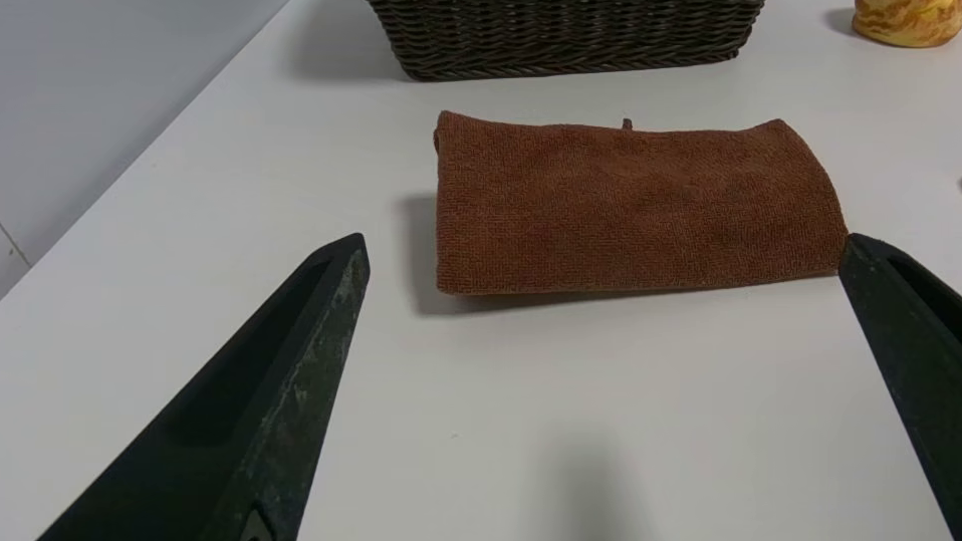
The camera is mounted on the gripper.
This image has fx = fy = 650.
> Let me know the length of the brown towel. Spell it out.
Sixteen centimetres.
